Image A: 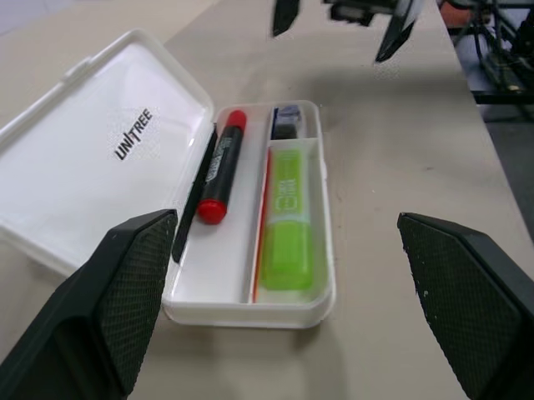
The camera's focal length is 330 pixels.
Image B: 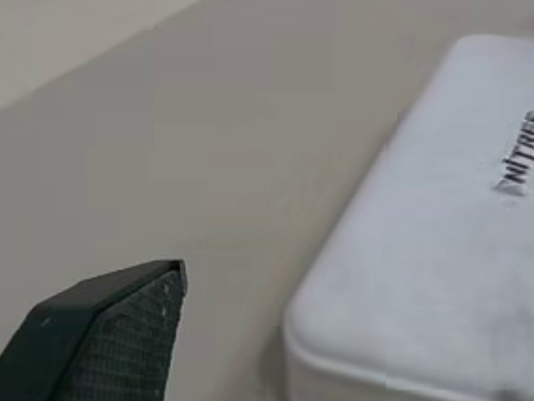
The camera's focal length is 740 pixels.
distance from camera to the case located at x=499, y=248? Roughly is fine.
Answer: It's about 7 inches away.
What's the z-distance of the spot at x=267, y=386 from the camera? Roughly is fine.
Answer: I'd say 7 inches.
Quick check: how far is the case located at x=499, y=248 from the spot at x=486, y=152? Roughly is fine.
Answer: Straight line: 2 inches.
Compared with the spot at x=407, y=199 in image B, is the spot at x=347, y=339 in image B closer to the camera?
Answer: yes
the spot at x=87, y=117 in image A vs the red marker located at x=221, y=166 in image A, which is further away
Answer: The red marker located at x=221, y=166 in image A, it's more distant.
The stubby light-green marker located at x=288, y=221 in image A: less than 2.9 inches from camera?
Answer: no
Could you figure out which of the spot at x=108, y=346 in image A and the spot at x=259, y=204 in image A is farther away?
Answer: The spot at x=259, y=204 in image A is further away.
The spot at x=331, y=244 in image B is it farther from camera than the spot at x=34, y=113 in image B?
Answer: no
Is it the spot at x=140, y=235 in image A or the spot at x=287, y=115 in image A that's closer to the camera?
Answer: It looks like the spot at x=140, y=235 in image A is nearer.
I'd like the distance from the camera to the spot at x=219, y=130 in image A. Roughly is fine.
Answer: The depth is 11 inches.
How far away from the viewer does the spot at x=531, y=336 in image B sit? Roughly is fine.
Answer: 6 inches from the camera.
